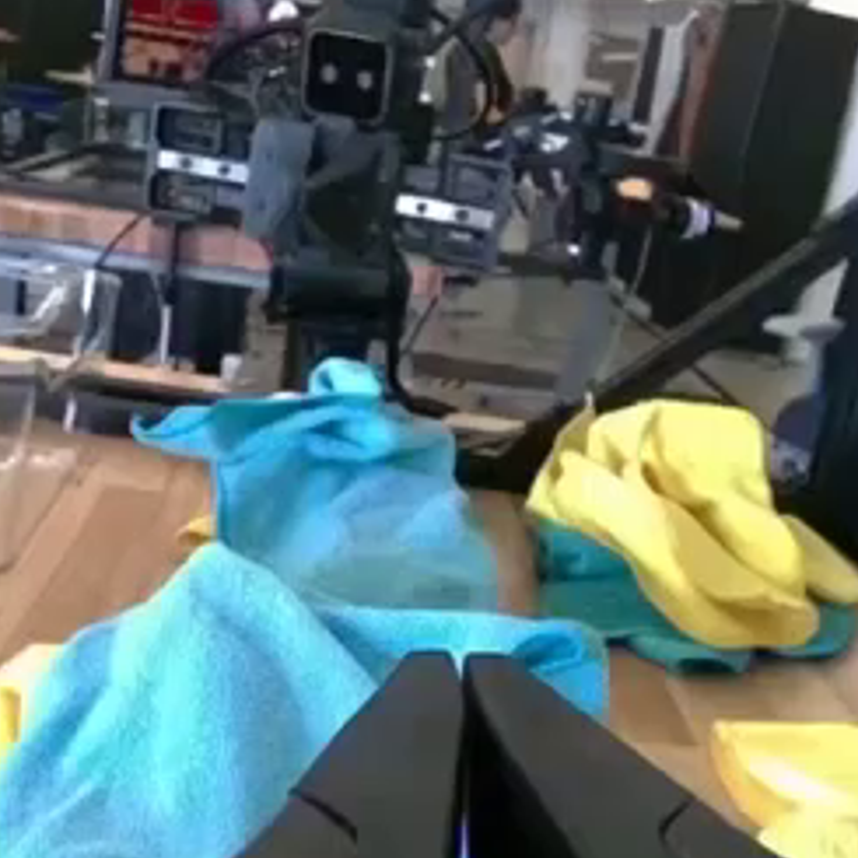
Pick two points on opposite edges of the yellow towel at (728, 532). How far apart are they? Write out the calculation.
Physical size ≈ 15.5 cm
Edges: (582, 418), (811, 596)
Size in pixels = √((811 - 582)² + (596 - 418)²) = 290 px
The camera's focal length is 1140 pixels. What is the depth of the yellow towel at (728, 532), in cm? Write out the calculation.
Distance from the camera = focal length × physical size / size in pixels = 1140 × 15.5 / 290 = 60.9 cm
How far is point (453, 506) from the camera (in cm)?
57.9
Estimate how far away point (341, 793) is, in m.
0.074
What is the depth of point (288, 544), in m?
0.543
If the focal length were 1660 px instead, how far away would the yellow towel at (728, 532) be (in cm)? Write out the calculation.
Distance from the camera = focal length × physical size / size in pixels = 1660 × 15.5 / 290 = 88.7 cm
